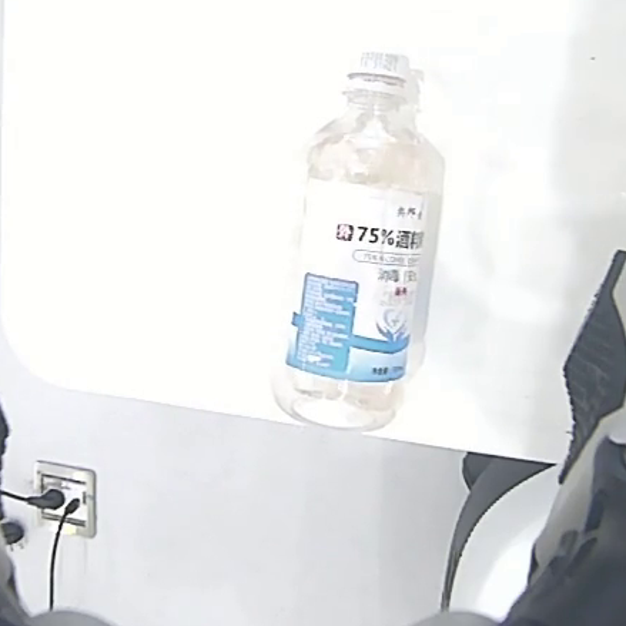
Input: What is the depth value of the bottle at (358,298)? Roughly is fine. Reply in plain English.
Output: The distance between the lens and the bottle at (358,298) is 0.31 meters.
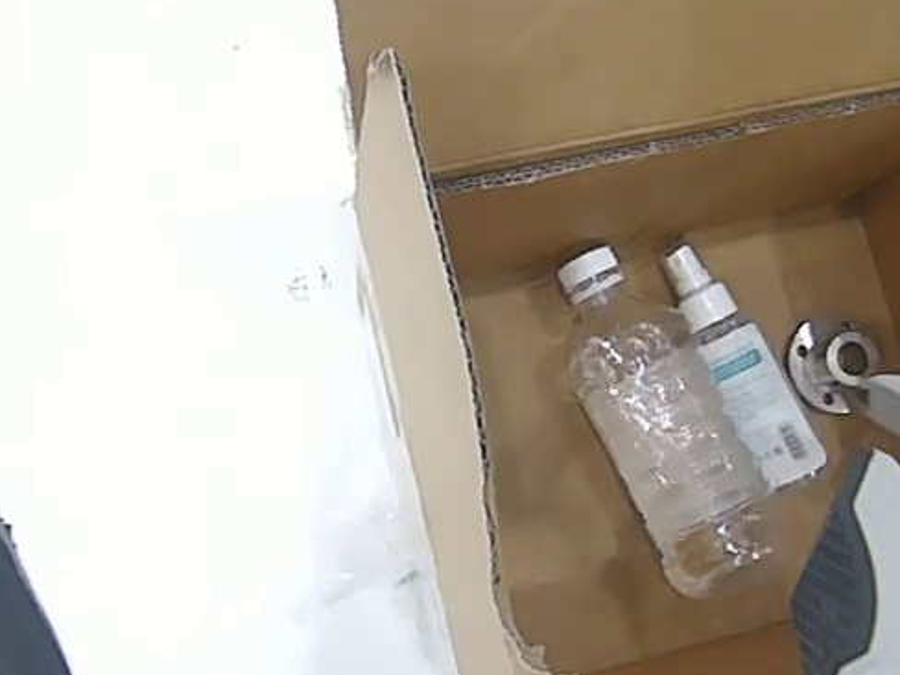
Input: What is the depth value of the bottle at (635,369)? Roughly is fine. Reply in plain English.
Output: The distance between the lens and the bottle at (635,369) is 0.45 meters.
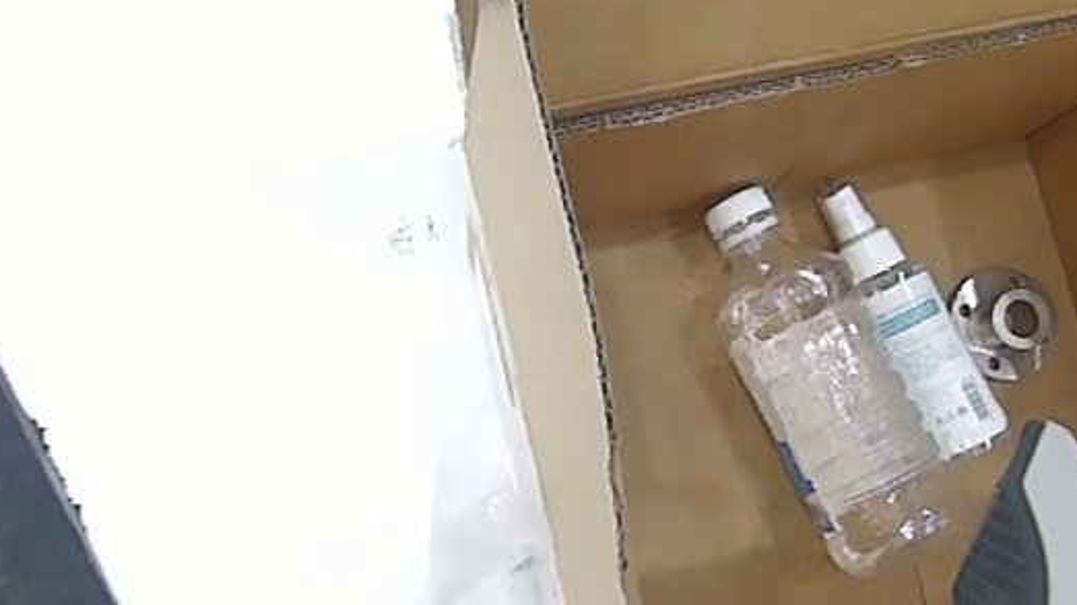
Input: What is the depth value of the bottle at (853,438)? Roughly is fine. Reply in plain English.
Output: The distance between the lens and the bottle at (853,438) is 0.45 meters.
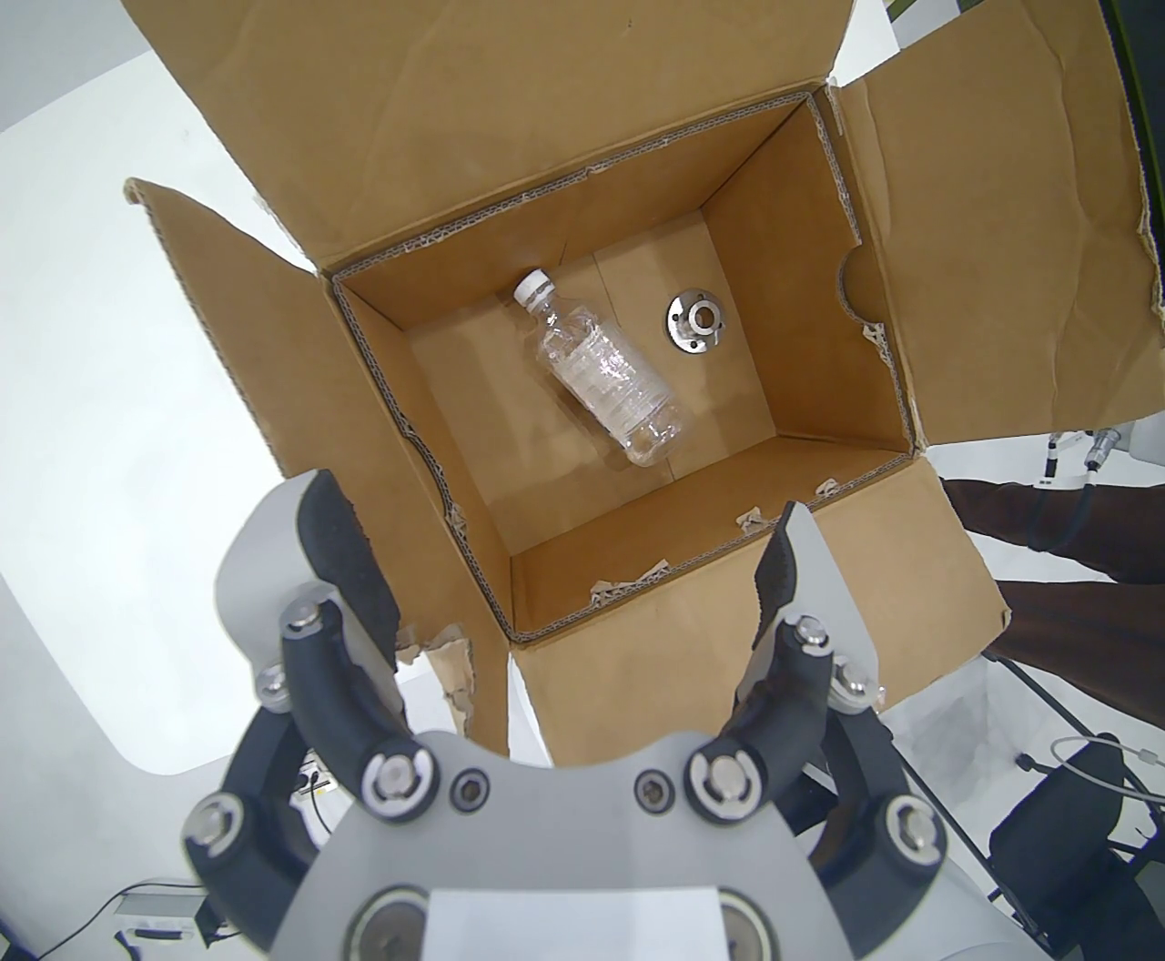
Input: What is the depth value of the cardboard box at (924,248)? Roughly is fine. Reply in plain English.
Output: The distance between the lens and the cardboard box at (924,248) is 0.24 meters.
